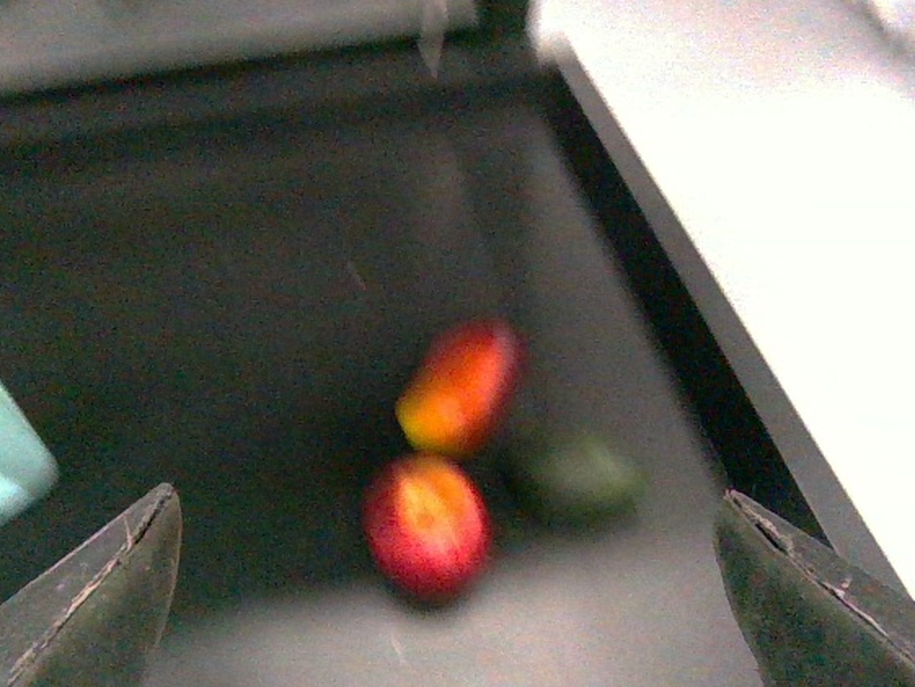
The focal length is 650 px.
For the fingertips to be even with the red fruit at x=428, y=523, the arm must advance 8.5 in.
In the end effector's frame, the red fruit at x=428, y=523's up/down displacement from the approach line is 8.2 in down.
